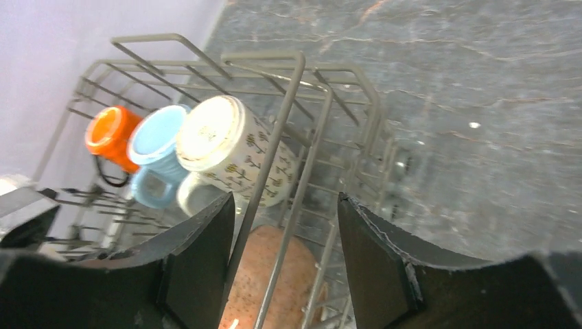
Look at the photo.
**Question:** Swiping on a touchscreen showing this image from the white flower-patterned mug located at <223, 136> straight over to the orange mug located at <116, 121>, would the swipe go left or right?
A. right
B. left
**Answer:** B

**Question:** If a tool must reach the orange mug located at <116, 121> from the side not facing the white flower-patterned mug located at <223, 136>, is that left or right, from the camera's view?
A. left
B. right
**Answer:** A

**Question:** Would the white flower-patterned mug located at <223, 136> take up more of the picture if it were relocated to the orange mug located at <116, 121>'s position?
A. yes
B. no
**Answer:** B

**Question:** Could the gripper sweep through the whole right half of the photo and hit the light-blue mug located at <152, 140>?
A. no
B. yes
**Answer:** A

